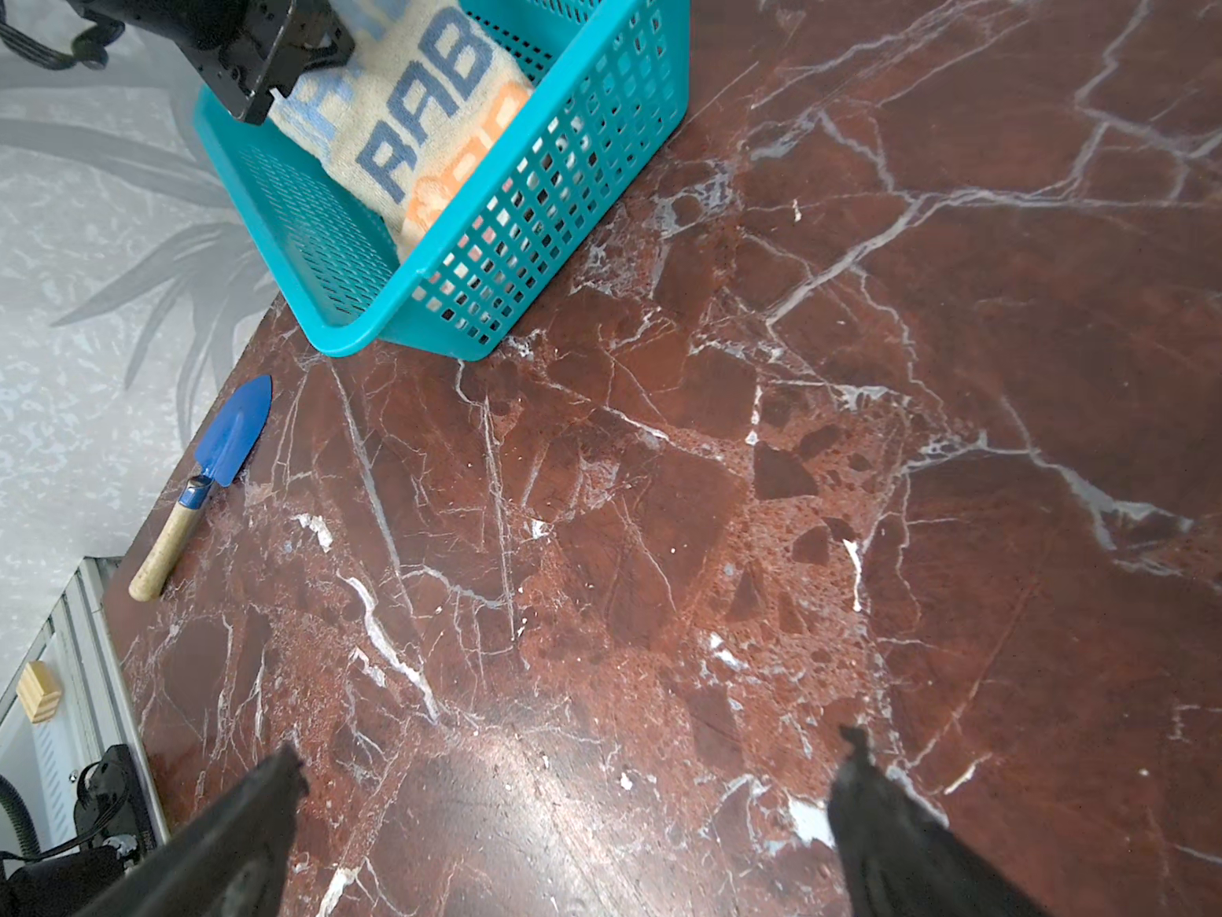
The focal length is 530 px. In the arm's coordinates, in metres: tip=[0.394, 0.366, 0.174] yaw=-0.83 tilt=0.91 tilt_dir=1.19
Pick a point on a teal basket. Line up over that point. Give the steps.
Teal basket: pixel (557, 205)
Going straight down, the gripper lands at: (736, 712)
Error right in the image ≈ -0.054 m
Error up in the image ≈ 0.233 m
Image right, in the arm's axes = (cos(yaw), sin(yaw)) = (cos(-0.83), sin(-0.83)) = (0.675, -0.738)
Image up, in the arm's axes = (-sin(yaw), cos(yaw)) = (0.738, 0.675)
Move = error right × image right + error up × image up = -0.054 × (0.675, -0.738) + 0.233 × (0.738, 0.675) = (0.136, 0.197) m
Goal = tip + move = (0.394, 0.366) + (0.136, 0.197) = (0.530, 0.563) m
Length of the move = √(0.136² + 0.197²) = 0.239 m
Lined up before moving (within 0.02 m)? 0.239 ≥ 0.02, so no
